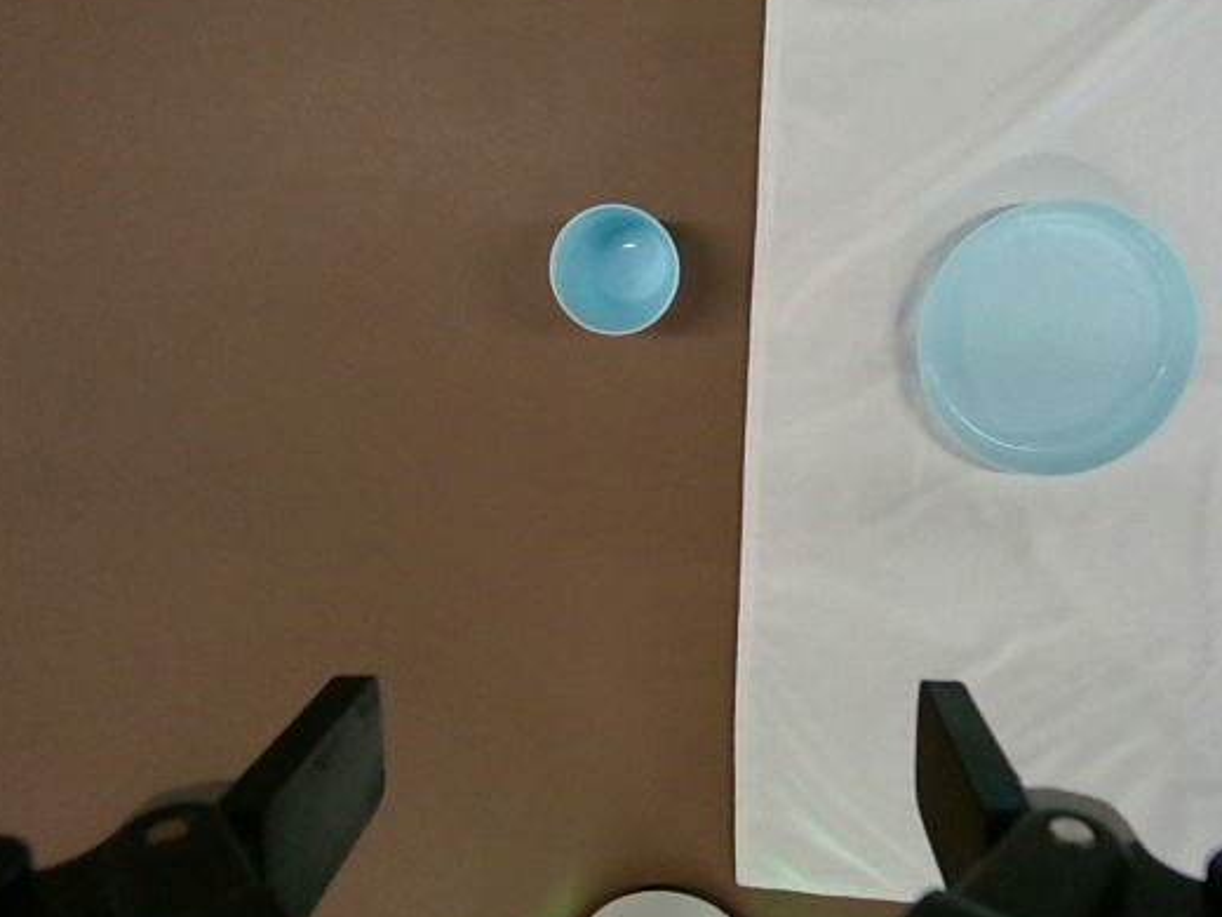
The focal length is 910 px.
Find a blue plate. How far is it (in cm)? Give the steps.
Position in the image: (1056, 335)
Endpoints: (915, 337), (1197, 337)
Span in the image = 1197 − 915 = 282 px
Actual span ≈ 18.7 cm
Depth = focal length × actual span ÷ span in the image = 910 × 18.7 ÷ 282 = 60.3 cm
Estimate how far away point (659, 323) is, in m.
0.621
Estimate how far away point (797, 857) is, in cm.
69.5
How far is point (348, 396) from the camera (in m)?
0.636
